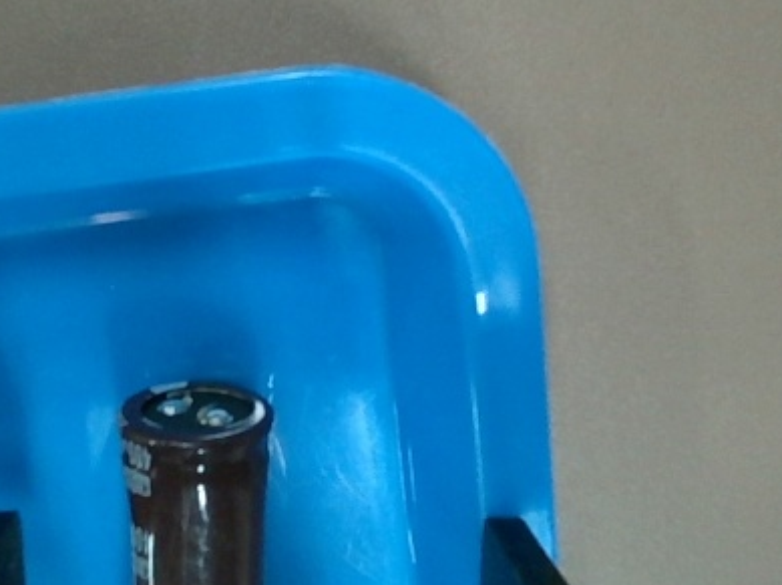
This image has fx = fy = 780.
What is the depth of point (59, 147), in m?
0.122
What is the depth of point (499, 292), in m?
0.129
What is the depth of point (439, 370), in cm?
14.4
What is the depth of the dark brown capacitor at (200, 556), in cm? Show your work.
Real size: about 2.4 cm
Opposite edges: (131, 556), (262, 556)
Apparent size = 262 - 131 = 131 px
Depth = focal length * real size / apparent size = 780 * 2.4 / 131 = 14.3 cm
